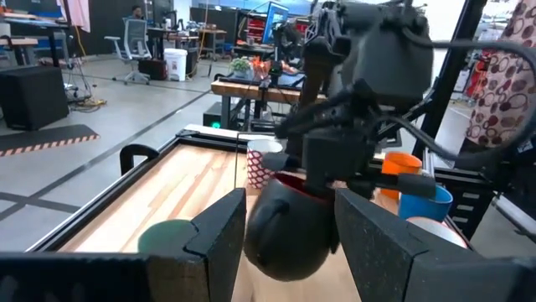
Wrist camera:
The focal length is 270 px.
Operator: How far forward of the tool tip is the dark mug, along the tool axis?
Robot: ~148 mm
